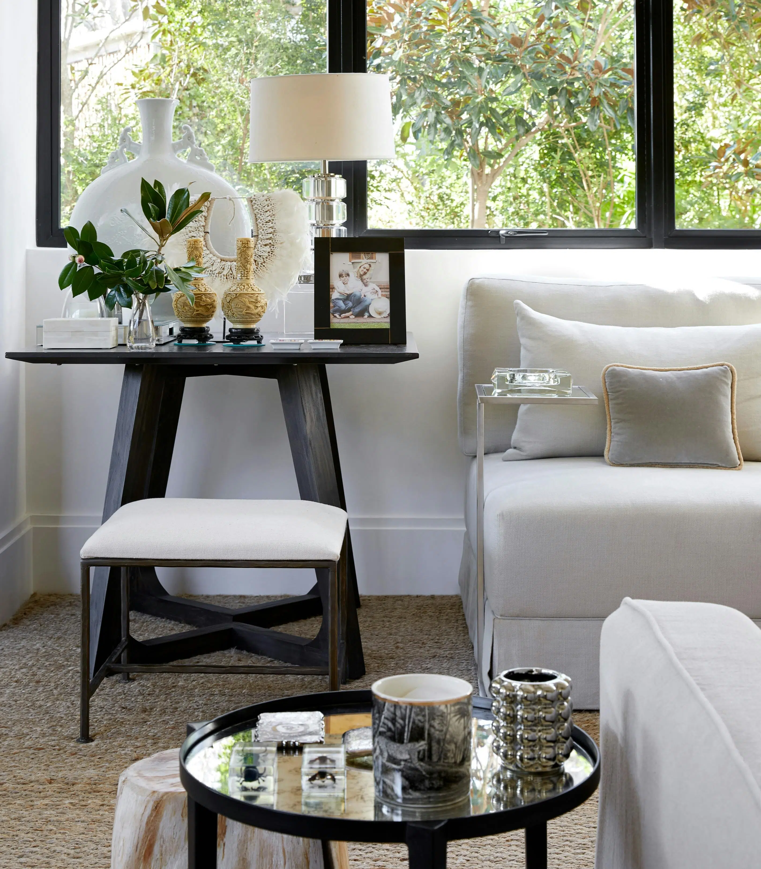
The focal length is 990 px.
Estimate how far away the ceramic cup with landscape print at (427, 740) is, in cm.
97.6
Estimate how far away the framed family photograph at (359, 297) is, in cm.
260.7
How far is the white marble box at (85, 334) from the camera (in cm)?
232.8
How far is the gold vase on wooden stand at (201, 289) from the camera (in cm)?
246.7
